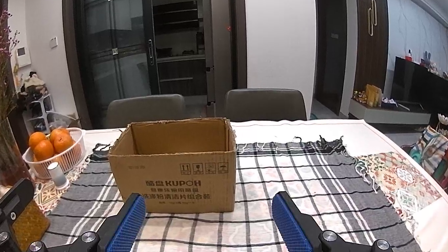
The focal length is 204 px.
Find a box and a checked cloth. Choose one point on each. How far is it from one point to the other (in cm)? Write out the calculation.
Box: at (177, 168), depth ≈ 34.6 cm
Checked cloth: at (251, 244), depth ≈ 32.8 cm
Difference across the image ≈ 19.1 cm
Depth difference = 34.6 − 32.8 = 1.8 cm
Distance = √(difference across the image² + depth difference²) = √(19.1² + 1.8²) = 19.2 cm
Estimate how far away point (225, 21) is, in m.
1.518
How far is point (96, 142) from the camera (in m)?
0.727
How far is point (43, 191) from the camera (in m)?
0.457
